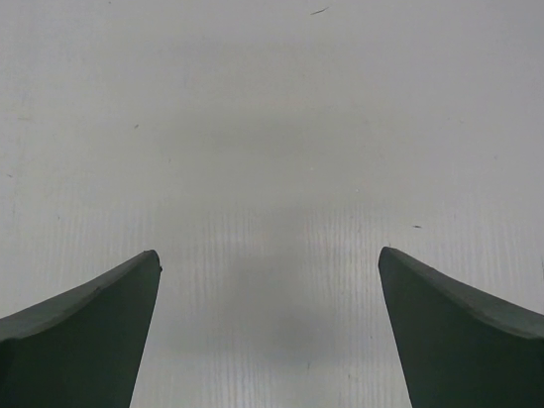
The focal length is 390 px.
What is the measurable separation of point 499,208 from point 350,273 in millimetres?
120

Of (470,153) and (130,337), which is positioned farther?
(470,153)

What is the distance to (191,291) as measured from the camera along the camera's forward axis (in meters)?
0.273

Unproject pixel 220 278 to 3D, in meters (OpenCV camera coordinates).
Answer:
(-0.036, 0.053, 0.274)

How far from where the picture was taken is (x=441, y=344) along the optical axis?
3.84 inches

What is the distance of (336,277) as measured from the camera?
273mm

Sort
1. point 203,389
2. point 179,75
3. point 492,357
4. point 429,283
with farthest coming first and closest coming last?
point 179,75 → point 203,389 → point 429,283 → point 492,357

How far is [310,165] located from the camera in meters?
0.284

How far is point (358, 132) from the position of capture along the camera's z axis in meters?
0.288

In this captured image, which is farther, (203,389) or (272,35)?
(272,35)

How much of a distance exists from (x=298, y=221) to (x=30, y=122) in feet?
0.701

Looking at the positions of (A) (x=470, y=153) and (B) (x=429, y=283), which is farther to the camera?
(A) (x=470, y=153)

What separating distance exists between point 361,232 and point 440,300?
181 mm

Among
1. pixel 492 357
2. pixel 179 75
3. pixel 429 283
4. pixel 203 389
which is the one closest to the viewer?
pixel 492 357

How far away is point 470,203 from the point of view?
281 millimetres

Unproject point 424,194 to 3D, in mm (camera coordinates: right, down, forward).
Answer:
(111, -7, 282)

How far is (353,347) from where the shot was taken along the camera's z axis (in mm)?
267

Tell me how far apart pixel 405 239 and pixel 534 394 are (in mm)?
220

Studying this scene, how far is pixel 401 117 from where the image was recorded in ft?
0.954

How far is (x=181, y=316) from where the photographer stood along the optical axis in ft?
0.889

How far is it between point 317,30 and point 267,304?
21.1cm

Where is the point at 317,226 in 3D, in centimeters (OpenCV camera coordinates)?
(3.3, 1.6, 27.8)

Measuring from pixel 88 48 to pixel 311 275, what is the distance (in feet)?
0.791
